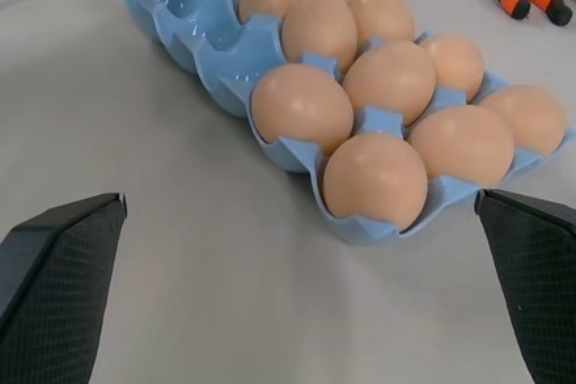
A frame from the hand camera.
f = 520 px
Operator: is the tan egg at (x=373, y=176) over 8 cm wide
(yes/no)
Robot: No.
Operator: Which is further off, the tan egg at (x=373, y=176) or the light blue egg carton at (x=197, y=49)? Tell me briefly.
Robot: The light blue egg carton is more distant.
